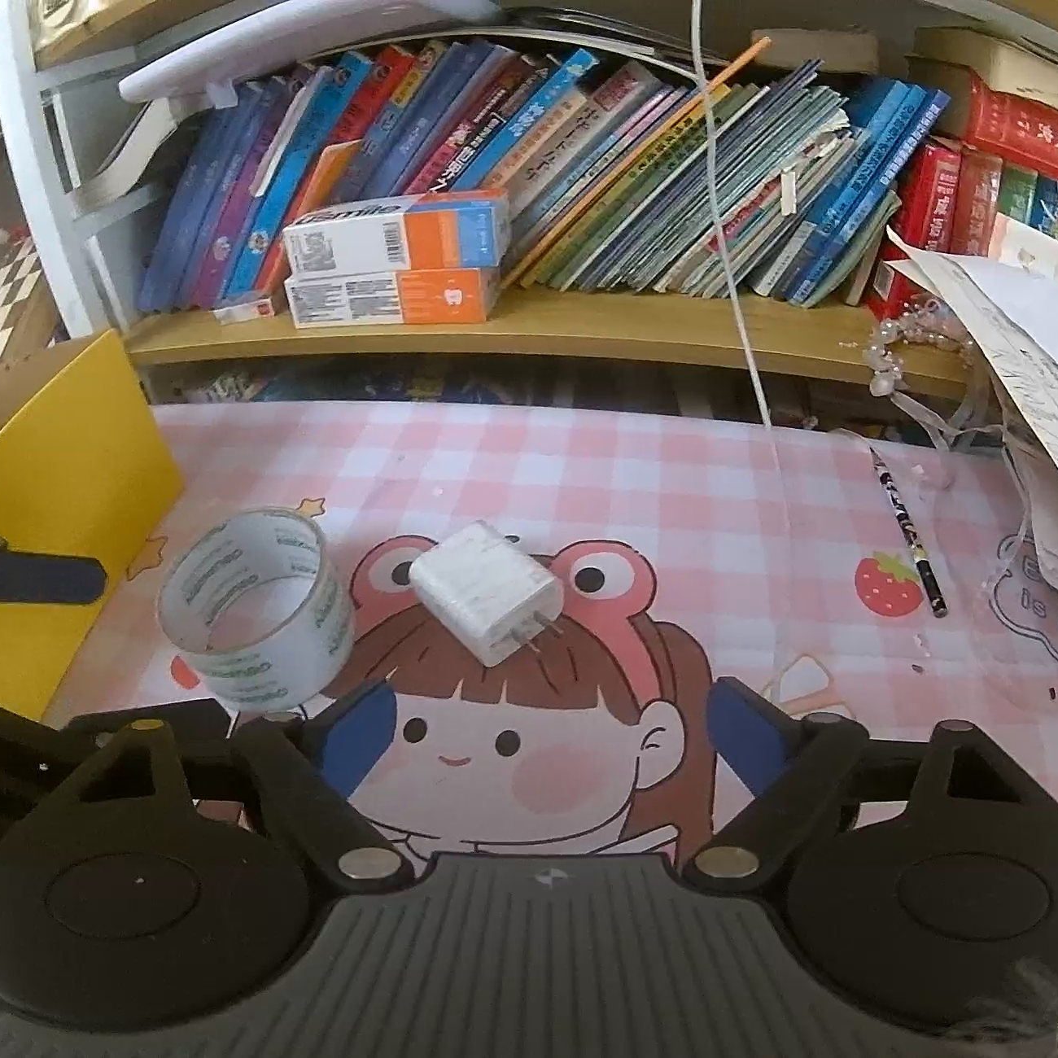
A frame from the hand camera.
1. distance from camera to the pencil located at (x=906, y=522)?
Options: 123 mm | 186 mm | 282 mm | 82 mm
282 mm
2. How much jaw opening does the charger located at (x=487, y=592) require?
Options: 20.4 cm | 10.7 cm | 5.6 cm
5.6 cm
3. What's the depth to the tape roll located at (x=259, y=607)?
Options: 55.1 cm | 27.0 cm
27.0 cm
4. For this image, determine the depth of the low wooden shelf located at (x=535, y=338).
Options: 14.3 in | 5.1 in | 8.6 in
14.3 in
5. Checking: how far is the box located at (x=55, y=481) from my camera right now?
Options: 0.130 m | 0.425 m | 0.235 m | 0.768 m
0.235 m
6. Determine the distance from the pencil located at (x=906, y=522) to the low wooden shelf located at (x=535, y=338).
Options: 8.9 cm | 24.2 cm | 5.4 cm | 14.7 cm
24.2 cm
